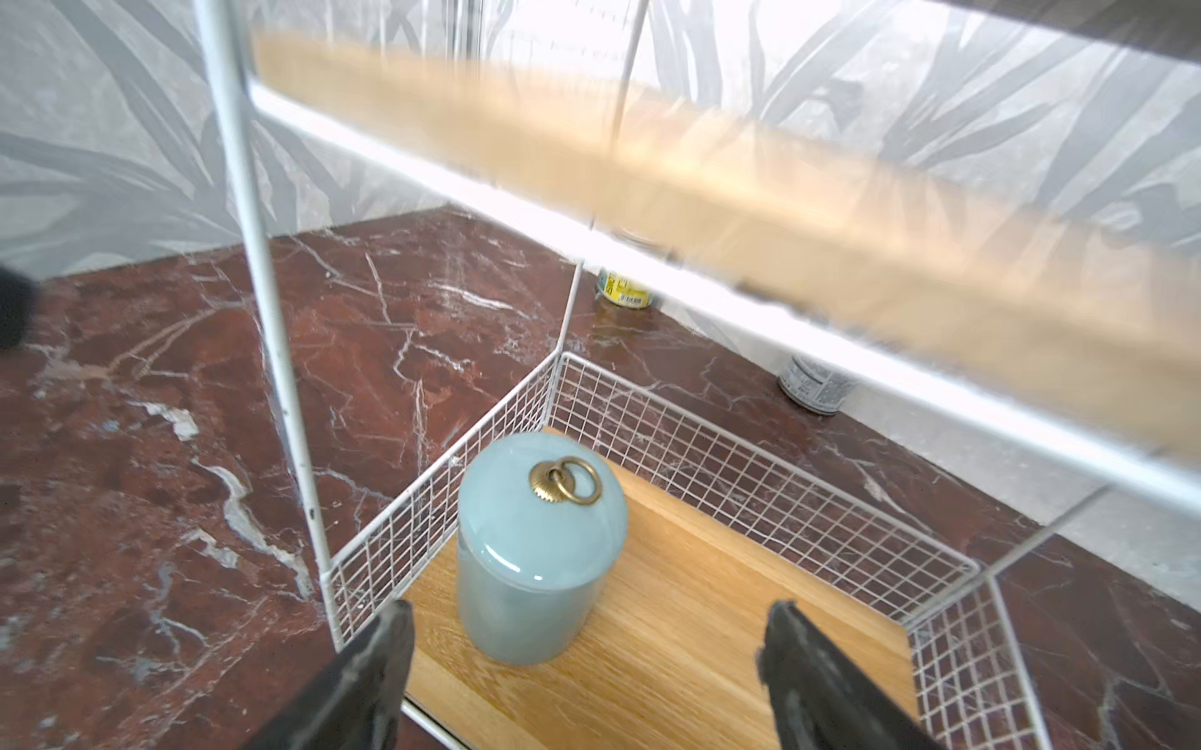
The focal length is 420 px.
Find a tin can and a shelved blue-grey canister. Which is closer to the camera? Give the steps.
Tin can: pixel (815, 386), depth ≈ 47.1 cm
Shelved blue-grey canister: pixel (544, 517), depth ≈ 19.0 cm
Compare the depths: 19.0 < 47.1
Answer: shelved blue-grey canister
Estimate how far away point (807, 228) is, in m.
0.069
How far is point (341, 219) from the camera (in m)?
0.601
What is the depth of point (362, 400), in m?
0.344
